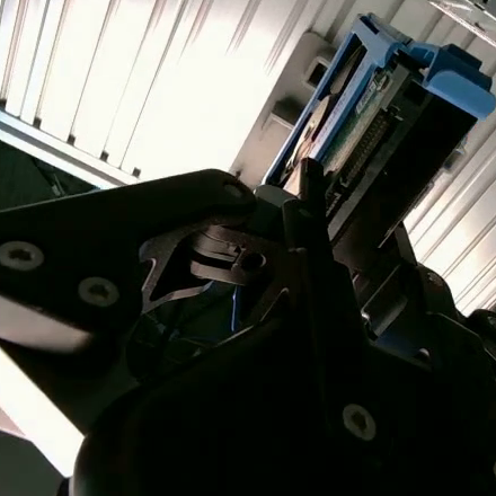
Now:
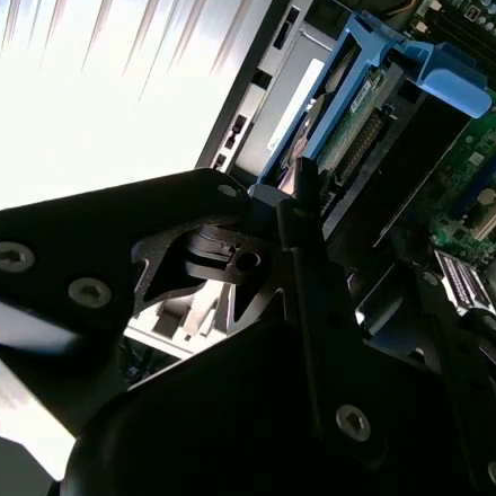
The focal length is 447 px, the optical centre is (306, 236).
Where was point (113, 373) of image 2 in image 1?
on the gripper
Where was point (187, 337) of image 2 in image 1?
hidden
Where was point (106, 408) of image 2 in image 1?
on the gripper
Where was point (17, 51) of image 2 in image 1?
out of view
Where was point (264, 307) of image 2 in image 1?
on the gripper
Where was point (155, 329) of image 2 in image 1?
hidden
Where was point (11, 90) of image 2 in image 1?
out of view
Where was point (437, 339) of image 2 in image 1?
on the gripper
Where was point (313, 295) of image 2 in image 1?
on the gripper
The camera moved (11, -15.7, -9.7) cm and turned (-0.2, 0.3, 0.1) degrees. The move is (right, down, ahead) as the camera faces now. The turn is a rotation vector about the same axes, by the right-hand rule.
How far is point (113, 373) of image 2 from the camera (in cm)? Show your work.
In image 1: it moves with the camera, so can't triangulate
Depth by eye ≈ 7.0 cm
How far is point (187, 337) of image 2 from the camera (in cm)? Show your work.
In image 1: hidden, so can't triangulate
Depth by eye ≈ 65.7 cm
